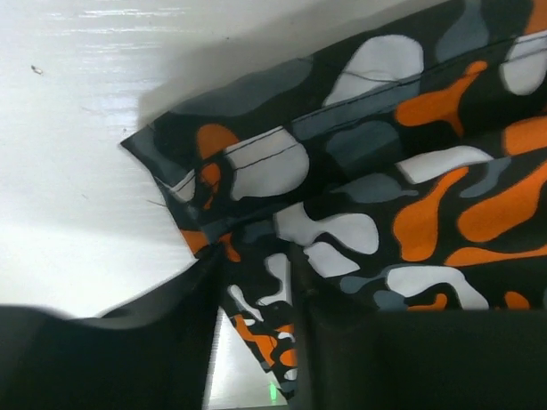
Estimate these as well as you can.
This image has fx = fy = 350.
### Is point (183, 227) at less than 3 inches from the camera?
nope

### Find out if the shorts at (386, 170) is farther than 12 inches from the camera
nope

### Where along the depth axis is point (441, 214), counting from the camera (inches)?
5.5 inches

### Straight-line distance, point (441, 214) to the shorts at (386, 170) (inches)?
1.4 inches

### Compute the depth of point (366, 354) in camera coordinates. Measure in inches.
1.6 inches

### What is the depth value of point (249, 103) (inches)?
4.0 inches

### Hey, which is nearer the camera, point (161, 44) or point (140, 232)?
point (161, 44)

